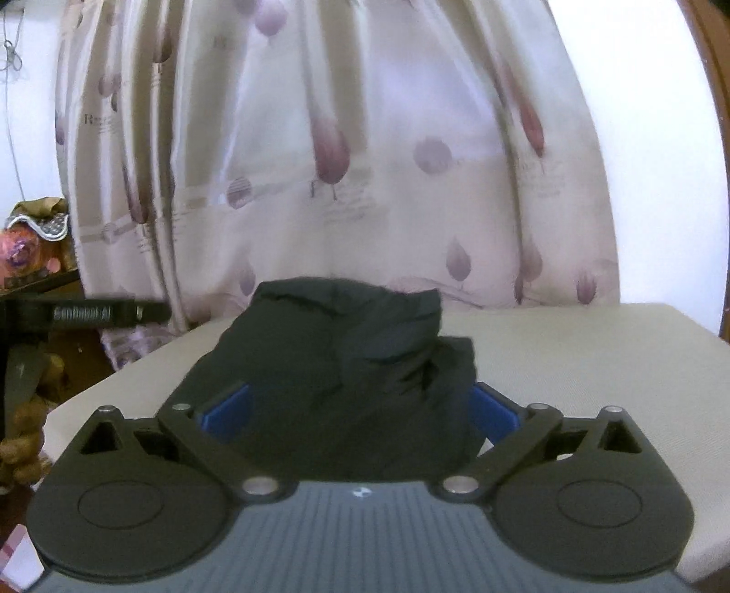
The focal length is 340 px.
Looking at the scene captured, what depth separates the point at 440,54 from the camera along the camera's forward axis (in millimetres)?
530

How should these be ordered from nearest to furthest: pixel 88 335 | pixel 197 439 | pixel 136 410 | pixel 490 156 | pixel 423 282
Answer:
pixel 197 439 < pixel 136 410 < pixel 490 156 < pixel 423 282 < pixel 88 335

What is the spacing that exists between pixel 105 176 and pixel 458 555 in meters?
1.196

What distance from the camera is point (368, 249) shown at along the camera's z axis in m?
0.687

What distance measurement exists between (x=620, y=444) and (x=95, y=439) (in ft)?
0.464

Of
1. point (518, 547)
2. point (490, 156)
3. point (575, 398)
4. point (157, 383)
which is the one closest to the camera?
point (518, 547)

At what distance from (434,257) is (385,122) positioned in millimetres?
293

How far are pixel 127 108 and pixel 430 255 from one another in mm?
903

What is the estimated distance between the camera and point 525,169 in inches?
20.80

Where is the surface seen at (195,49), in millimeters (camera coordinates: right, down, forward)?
(-395, -607, 581)

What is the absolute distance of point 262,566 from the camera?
0.120ft

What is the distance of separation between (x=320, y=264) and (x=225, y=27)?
677 mm

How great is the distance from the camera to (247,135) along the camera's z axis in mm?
700

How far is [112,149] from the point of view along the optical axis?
2.425 ft

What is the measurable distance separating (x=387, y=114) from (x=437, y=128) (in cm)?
10.3

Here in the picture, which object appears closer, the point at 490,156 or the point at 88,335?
the point at 490,156

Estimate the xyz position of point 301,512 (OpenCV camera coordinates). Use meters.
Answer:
(-0.010, 0.037, 0.049)

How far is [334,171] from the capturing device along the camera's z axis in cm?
61.4

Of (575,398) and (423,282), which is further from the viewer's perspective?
(423,282)

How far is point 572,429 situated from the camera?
0.234 feet

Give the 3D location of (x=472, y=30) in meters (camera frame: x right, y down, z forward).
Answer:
(0.225, -0.528, 0.477)

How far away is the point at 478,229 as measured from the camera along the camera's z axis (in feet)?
2.100

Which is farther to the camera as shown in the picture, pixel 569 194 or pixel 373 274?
pixel 373 274
